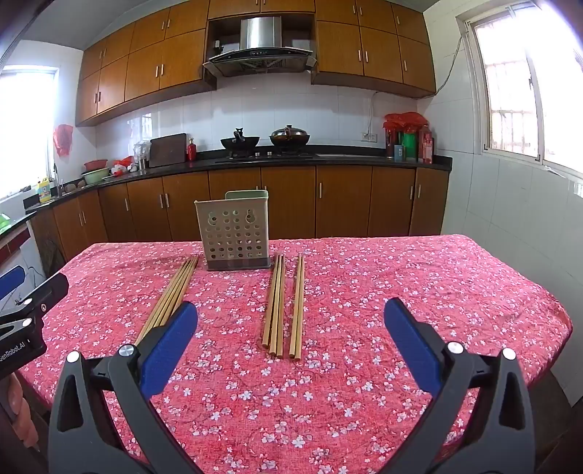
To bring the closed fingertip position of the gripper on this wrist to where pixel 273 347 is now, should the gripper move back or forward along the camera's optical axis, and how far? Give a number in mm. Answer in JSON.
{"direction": "forward", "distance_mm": 123}

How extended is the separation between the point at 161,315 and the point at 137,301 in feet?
0.258

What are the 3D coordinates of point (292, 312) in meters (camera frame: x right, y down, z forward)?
(0.002, 0.112, 0.321)

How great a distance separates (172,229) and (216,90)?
135.0 cm

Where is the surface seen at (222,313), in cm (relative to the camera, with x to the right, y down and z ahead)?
(-10.3, 11.4, 31.1)

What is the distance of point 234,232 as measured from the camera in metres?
0.404

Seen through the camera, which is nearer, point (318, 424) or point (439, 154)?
point (318, 424)

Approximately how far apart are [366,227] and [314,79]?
1.350 m

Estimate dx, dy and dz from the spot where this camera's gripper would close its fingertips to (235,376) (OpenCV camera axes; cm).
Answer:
(-6.4, 12.0, 8.4)

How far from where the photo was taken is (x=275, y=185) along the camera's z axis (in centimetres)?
153.7

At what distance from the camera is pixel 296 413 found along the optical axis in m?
0.173

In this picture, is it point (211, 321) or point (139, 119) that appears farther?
point (139, 119)

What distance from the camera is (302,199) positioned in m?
1.584

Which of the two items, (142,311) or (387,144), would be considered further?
(387,144)

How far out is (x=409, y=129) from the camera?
1675mm

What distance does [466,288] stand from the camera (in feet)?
1.088

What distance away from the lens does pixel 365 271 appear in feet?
1.392

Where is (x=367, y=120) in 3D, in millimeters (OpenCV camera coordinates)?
(737, -1126, 1886)

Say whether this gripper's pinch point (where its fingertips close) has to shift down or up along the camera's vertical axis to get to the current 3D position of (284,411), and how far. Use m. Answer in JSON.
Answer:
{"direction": "down", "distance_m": 0.138}

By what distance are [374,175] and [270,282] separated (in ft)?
4.619

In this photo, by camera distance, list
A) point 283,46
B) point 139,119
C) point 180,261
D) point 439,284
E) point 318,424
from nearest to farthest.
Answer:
point 318,424 → point 439,284 → point 180,261 → point 283,46 → point 139,119

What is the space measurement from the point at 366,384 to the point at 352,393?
0.065 ft

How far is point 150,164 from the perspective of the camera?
1.855m

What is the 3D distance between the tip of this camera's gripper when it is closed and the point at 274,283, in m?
0.262

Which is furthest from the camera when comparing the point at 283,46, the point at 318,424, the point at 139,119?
the point at 139,119

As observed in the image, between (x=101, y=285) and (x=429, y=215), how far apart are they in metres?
2.079

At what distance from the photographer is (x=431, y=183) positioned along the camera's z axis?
1.550 metres
